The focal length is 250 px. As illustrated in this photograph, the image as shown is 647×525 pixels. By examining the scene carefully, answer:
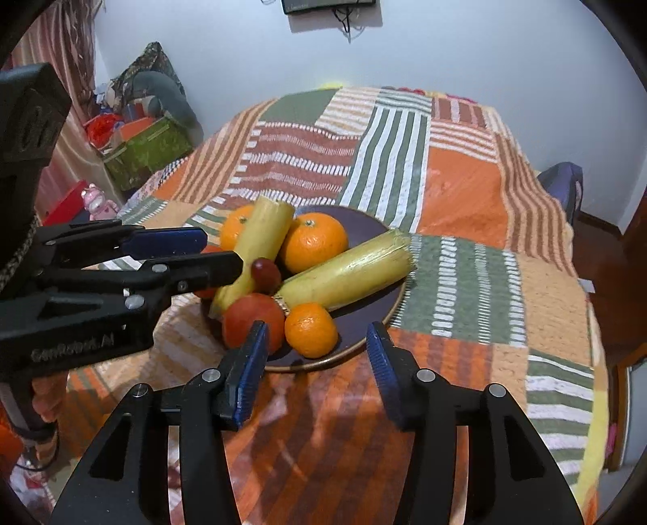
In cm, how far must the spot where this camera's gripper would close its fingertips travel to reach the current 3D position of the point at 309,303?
3.9

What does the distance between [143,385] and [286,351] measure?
0.116 metres

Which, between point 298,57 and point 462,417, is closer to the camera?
point 462,417

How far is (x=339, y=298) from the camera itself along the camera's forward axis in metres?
0.179

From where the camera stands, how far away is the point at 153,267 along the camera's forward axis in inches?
3.40

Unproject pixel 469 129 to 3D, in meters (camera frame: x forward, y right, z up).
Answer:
(0.326, 0.267, 0.242)

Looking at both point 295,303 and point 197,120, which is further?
point 197,120

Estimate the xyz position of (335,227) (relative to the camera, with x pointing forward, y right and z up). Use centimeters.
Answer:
(20.9, 1.6, 3.4)

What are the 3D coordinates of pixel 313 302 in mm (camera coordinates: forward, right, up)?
(178, -2, -25)

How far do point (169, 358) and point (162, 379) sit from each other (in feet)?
0.069

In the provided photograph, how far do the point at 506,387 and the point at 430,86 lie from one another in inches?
46.31

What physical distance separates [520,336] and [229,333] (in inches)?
8.84

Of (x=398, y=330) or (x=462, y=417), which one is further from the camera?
(x=398, y=330)

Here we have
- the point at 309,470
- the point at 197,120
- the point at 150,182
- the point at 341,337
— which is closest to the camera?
the point at 309,470

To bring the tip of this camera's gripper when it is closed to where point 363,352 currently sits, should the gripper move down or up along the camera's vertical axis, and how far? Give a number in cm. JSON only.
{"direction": "down", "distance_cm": 2.4}

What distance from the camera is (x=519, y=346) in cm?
14.1

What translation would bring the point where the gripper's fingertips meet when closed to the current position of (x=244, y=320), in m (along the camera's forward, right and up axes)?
(0.030, -0.049, 0.001)

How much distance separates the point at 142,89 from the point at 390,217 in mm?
1579

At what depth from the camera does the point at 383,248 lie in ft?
0.571

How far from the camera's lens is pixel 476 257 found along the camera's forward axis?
8.15 inches

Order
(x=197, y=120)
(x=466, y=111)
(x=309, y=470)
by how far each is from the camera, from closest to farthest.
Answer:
(x=309, y=470) → (x=466, y=111) → (x=197, y=120)

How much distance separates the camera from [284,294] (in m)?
0.183

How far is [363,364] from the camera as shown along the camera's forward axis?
0.162 m

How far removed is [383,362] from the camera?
3.55 inches

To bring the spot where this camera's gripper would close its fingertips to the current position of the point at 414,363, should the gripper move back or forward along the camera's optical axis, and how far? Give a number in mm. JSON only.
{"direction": "back", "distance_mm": 44}

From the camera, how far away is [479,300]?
177 mm

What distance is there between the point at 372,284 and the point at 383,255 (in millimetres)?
22
